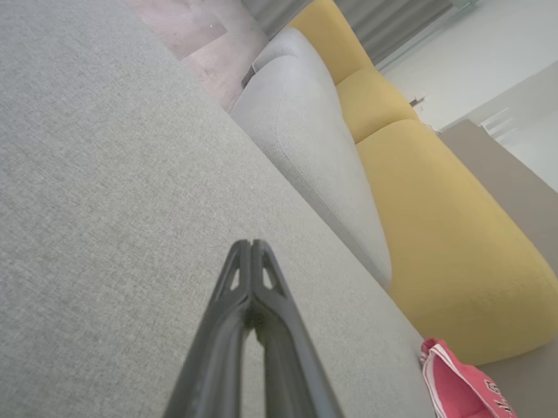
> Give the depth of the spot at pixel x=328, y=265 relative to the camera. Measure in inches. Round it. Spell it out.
fifteen inches
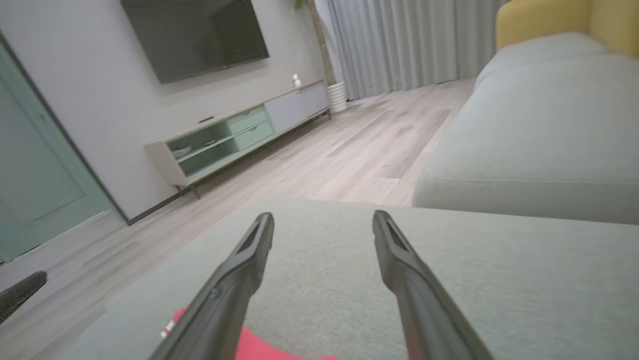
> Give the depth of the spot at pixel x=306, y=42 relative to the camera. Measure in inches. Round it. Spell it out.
one hundred twenty-six inches
